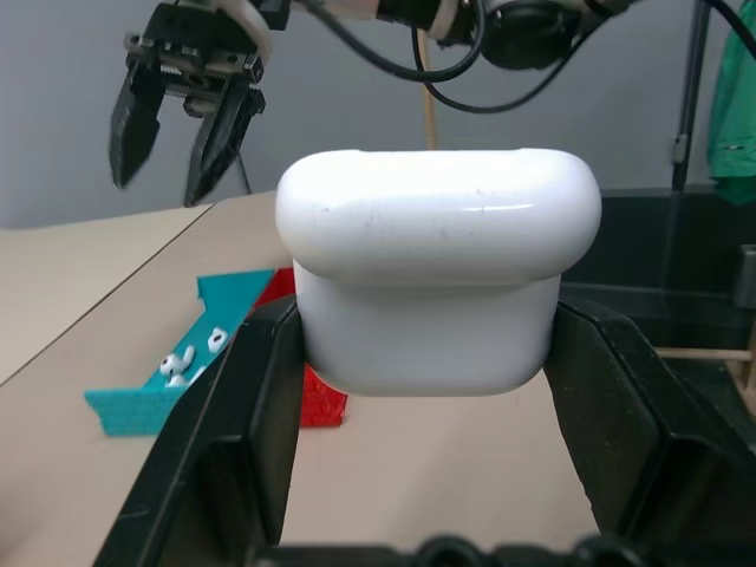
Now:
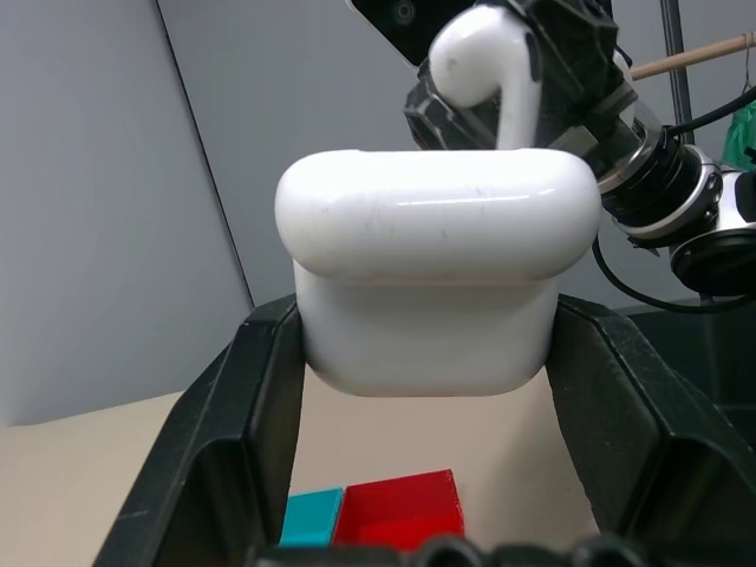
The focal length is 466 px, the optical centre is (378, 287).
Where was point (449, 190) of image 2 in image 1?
moved
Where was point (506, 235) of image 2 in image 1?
moved
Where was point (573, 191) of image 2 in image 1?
on the gripper
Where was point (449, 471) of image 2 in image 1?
hidden
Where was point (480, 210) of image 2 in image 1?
moved
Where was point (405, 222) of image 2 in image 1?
moved
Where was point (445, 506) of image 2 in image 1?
hidden
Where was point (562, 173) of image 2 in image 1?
on the gripper
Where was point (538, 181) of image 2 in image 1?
on the gripper
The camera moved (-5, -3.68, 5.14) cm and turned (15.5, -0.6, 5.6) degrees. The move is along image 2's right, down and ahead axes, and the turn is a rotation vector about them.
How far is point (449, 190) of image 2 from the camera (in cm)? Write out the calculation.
In image 1: it moved, so can't triangulate
Depth ≈ 6.8 cm
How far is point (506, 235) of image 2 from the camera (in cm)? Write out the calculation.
In image 1: it moved, so can't triangulate
Depth ≈ 6.8 cm
